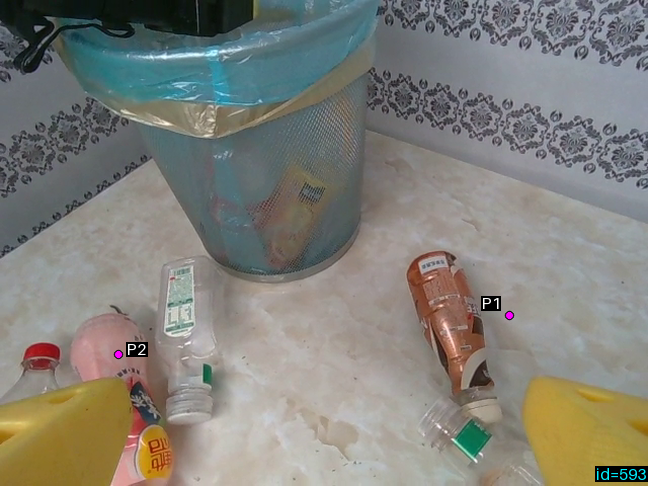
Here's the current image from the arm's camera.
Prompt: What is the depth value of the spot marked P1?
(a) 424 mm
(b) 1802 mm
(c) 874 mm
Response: a

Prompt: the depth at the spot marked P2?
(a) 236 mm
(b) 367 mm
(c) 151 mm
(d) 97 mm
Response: b

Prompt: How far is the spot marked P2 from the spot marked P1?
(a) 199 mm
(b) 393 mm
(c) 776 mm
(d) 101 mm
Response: b

